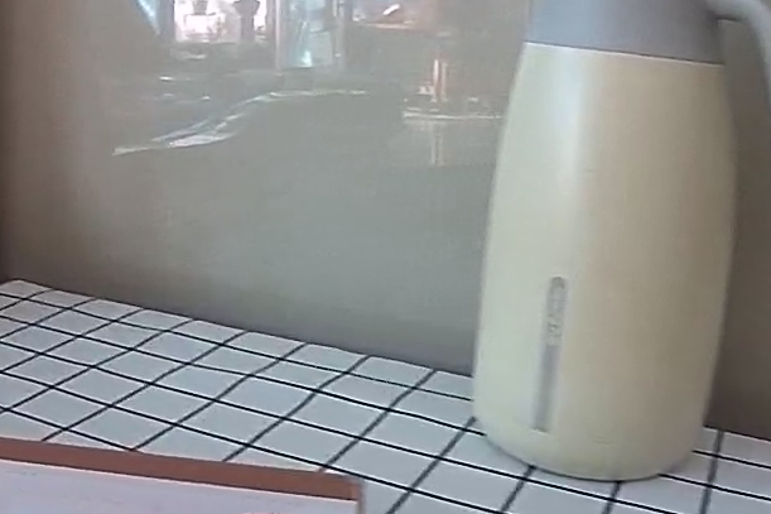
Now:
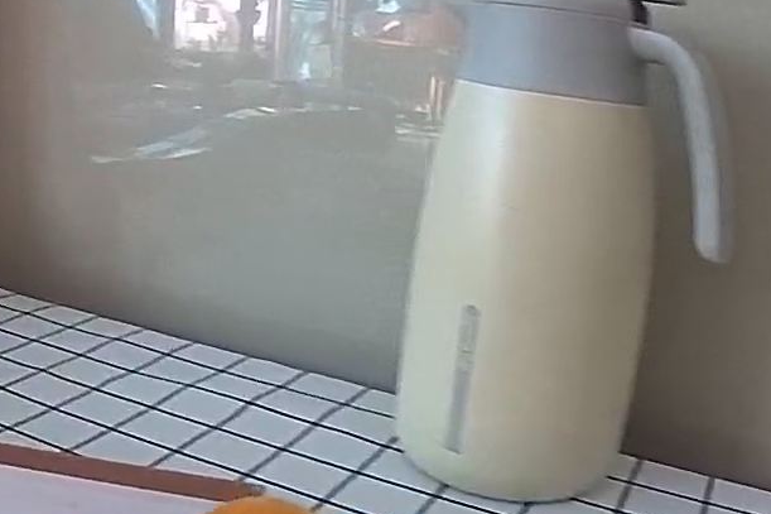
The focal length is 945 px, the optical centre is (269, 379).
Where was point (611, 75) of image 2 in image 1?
[687, 32]
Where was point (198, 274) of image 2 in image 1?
[246, 260]
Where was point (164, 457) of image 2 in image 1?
[236, 452]
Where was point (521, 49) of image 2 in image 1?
[595, 8]
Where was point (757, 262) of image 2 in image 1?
out of view
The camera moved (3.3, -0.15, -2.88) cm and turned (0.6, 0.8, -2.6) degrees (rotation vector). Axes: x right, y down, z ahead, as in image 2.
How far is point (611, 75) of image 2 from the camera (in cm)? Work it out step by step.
Same point in image 1: (687, 32)
Lens distortion: too large to triangulate
Estimated depth ≈ 43.2 cm
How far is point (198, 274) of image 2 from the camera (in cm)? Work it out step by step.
Same point in image 1: (246, 260)
Lens distortion: small
Without the rotation = (246, 260) rotated by (-0.6, -0.8, 2.6) degrees = (238, 269)
Parallax in x = 238 − 198 = 40 px
Pixels from centre = 238 − 269 = -31 px
Depth = (focal length × move right − pixels from centre × move ahead) ÷ parallax = (945 × 3.3 − (-31) × (-2.88)) ÷ 40 = (3118.5 − 89.28) ÷ 40 = 3029.22 ÷ 40 = 75.7 cm
